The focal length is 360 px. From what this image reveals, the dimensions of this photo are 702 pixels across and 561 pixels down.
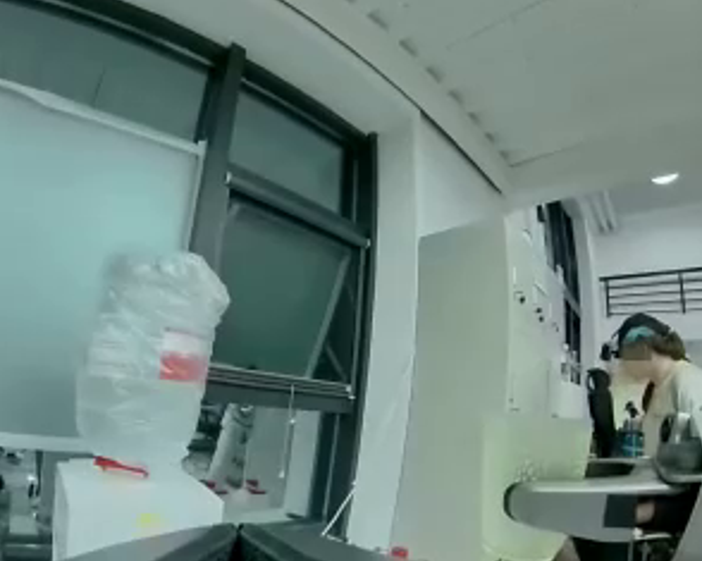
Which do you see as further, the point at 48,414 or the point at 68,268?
the point at 68,268

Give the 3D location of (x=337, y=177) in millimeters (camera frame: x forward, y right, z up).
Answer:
(2160, -61, 601)

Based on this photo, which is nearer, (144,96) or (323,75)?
(144,96)

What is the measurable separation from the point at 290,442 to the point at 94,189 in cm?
161.6

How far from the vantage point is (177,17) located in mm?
1352

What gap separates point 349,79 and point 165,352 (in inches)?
68.30

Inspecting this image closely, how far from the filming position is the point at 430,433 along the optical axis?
147.2 cm

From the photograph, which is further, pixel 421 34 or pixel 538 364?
pixel 421 34

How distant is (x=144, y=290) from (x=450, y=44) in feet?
7.029

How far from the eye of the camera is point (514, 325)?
1.449 m

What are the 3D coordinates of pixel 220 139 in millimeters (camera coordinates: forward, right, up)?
(1387, -495, 591)

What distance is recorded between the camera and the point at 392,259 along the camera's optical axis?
1880mm

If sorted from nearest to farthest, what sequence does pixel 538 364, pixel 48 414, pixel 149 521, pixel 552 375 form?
pixel 149 521, pixel 48 414, pixel 538 364, pixel 552 375

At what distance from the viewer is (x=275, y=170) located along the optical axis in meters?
1.796

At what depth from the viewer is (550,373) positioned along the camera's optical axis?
179.5 cm

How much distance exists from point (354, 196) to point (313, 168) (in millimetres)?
287

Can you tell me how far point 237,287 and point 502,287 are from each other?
3.489 feet

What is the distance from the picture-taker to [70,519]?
36.9cm

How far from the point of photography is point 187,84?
149.1 cm

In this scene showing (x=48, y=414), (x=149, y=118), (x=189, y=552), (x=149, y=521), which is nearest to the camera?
(x=189, y=552)

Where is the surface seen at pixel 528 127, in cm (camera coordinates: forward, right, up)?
(255.3, 127.4, 106.9)

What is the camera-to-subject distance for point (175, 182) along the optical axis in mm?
1297

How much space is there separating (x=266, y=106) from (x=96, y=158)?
39.33 inches
